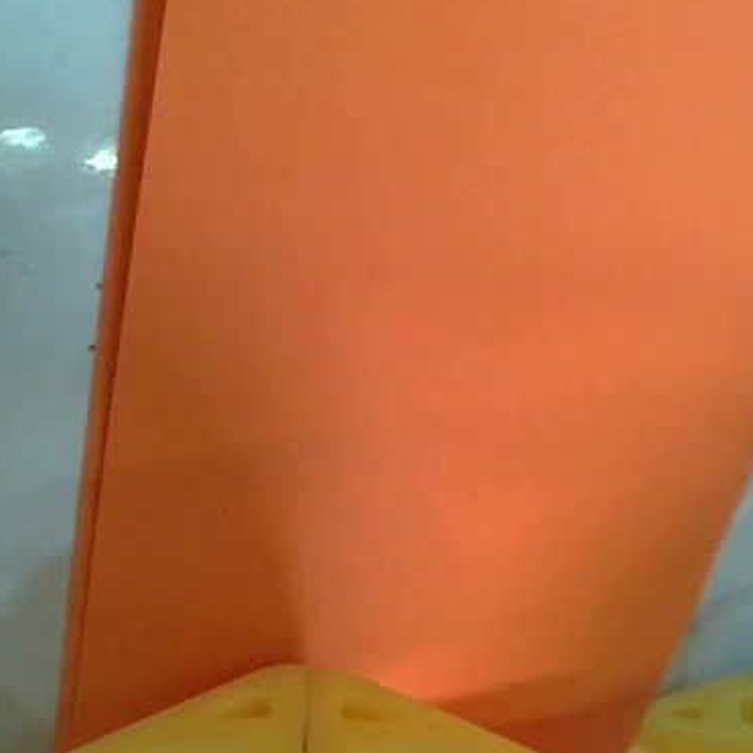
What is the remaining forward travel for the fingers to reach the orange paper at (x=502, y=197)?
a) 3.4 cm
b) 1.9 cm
b
